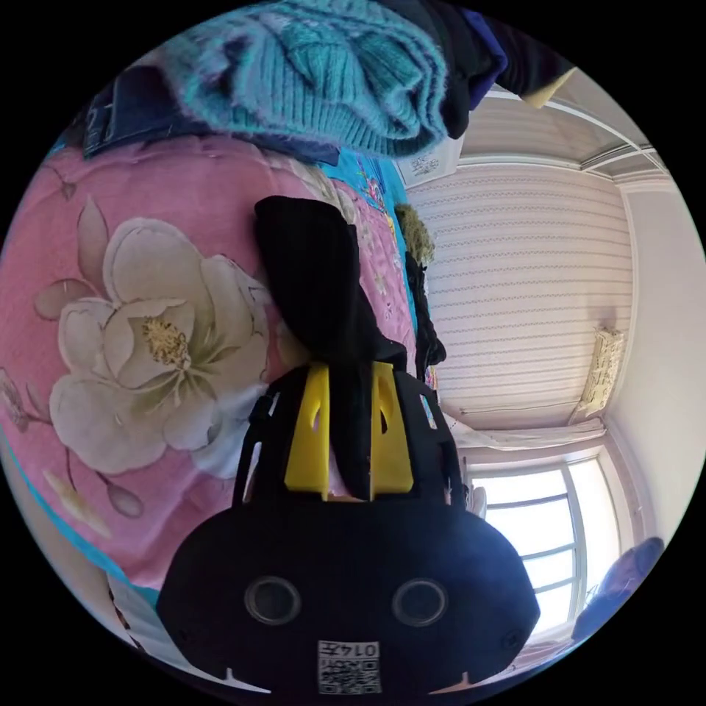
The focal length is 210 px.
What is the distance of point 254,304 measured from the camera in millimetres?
115

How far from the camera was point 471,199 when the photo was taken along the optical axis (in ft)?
4.110

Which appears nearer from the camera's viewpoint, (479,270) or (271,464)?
(271,464)

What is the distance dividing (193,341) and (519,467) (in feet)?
9.326

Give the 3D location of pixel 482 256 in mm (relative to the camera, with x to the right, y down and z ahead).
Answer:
(1078, -896, 1459)

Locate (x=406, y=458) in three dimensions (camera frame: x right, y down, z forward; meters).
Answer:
(0.018, 0.035, 0.069)

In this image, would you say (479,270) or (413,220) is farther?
(479,270)

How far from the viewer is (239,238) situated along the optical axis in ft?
0.348

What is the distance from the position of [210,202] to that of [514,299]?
6.967 ft

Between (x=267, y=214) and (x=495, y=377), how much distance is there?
2366 mm

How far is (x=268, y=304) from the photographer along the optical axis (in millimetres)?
126

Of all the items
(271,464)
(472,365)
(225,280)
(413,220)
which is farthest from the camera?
(472,365)

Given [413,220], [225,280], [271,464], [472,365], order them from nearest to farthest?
[271,464], [225,280], [413,220], [472,365]

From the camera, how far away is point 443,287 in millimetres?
1728

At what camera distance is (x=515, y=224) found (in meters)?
1.198

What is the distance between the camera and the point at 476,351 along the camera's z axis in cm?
187.4

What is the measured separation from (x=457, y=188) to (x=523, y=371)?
1.861 m

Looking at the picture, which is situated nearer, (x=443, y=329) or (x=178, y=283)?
(x=178, y=283)

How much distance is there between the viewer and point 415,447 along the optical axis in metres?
0.073

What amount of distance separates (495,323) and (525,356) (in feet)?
1.611

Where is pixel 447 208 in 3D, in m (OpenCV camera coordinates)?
(0.769, -1.285, 1.375)

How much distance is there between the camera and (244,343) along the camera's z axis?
107mm

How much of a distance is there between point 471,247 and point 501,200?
0.523 metres
